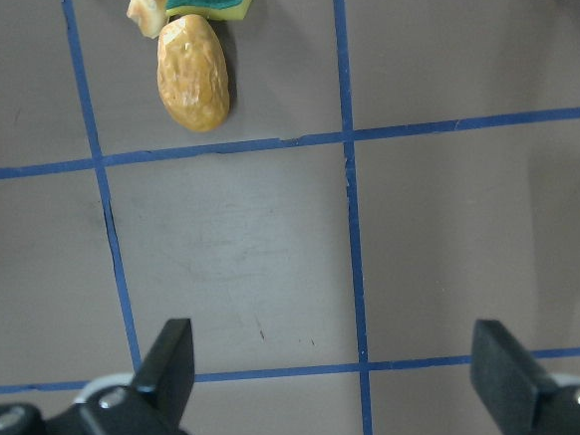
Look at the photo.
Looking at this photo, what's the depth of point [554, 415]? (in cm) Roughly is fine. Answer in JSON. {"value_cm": 9}
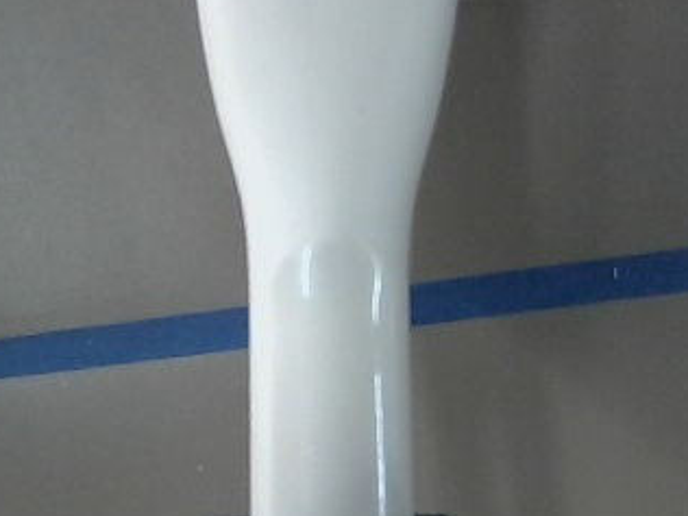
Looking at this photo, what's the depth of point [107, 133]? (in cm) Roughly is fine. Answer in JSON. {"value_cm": 21}
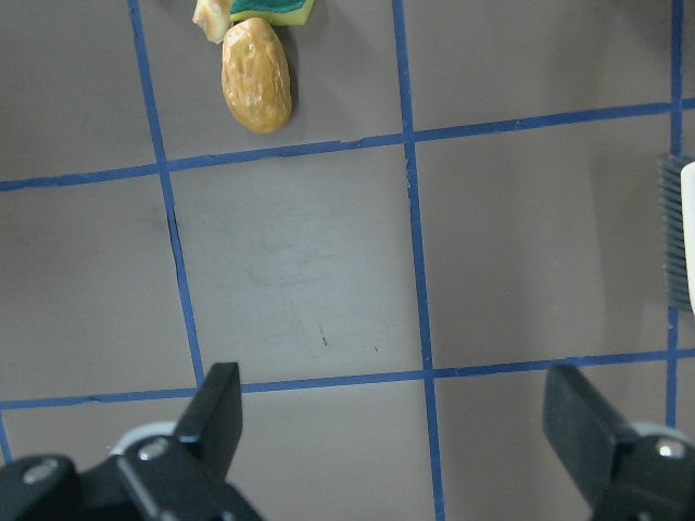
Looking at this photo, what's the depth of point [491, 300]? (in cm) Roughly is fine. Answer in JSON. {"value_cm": 48}
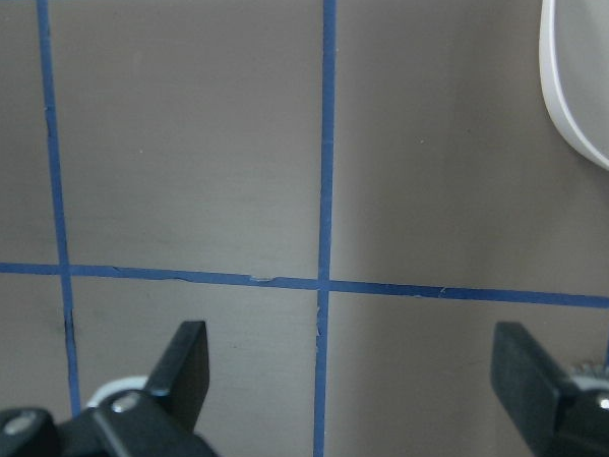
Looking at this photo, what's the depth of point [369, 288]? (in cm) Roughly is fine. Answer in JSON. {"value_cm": 39}
